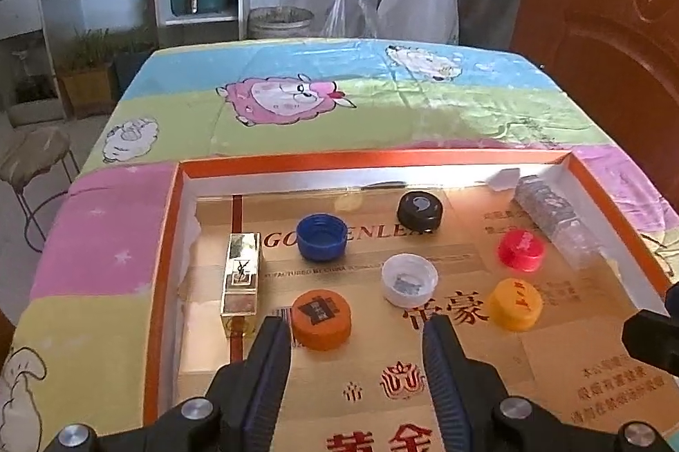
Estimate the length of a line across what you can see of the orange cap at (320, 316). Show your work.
Real size ≈ 3.0 cm
Opposite edges: (320, 289), (320, 350)
Size in pixels = 350 − 289 = 61 px
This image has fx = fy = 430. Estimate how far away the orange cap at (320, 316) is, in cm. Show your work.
Distance from the camera = focal length × real size ÷ size in pixels = 430 × 3.0 ÷ 61 = 21.1 cm
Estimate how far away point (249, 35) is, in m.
1.61
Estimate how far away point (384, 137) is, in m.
0.36
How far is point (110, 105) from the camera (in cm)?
152.5
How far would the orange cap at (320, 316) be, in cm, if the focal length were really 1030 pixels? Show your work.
Distance from the camera = focal length × real size ÷ size in pixels = 1030 × 3.0 ÷ 61 = 50.7 cm
